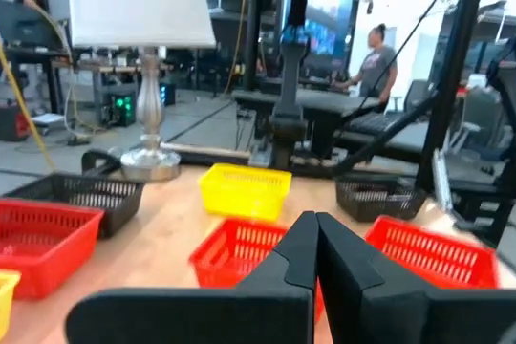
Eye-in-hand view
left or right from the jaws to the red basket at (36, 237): Left.
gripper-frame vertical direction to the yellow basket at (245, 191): Down.
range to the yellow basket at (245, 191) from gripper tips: 40 centimetres.
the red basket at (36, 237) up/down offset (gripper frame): Down: 15 centimetres.
